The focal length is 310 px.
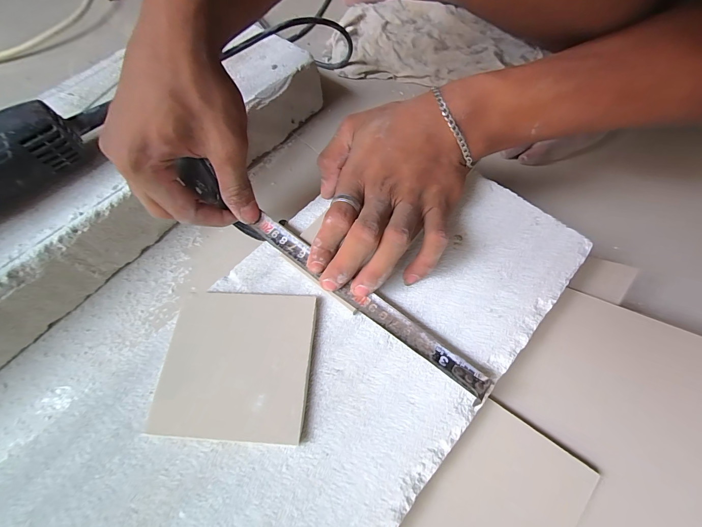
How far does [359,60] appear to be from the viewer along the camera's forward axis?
0.452 meters

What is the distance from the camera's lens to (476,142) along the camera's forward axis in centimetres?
23.9

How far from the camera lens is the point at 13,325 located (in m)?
0.278

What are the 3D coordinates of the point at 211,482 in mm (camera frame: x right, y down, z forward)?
(-85, 135, 193)

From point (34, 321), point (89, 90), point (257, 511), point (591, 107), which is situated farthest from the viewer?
point (89, 90)

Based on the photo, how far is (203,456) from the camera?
0.652 ft

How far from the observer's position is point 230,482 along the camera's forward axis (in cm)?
19.2

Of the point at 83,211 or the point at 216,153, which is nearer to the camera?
the point at 216,153

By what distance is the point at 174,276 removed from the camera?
0.332m

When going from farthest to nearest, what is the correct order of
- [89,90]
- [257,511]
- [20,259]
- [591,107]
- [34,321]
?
[89,90]
[34,321]
[20,259]
[591,107]
[257,511]

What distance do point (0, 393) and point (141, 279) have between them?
0.149 m

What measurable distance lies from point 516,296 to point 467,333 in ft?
0.164

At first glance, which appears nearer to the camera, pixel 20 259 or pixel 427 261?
pixel 427 261

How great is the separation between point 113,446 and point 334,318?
0.164m

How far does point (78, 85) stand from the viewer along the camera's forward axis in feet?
1.165

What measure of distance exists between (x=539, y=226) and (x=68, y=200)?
0.418 m

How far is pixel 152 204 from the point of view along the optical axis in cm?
24.0

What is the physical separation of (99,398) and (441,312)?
0.246m

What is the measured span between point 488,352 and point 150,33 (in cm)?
29.6

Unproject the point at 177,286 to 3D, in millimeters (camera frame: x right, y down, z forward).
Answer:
(-181, 24, 327)

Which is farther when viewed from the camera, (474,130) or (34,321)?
(34,321)

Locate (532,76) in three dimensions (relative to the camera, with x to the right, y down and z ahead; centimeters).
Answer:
(12.6, -12.9, 21.7)

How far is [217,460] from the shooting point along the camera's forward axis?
0.198 m
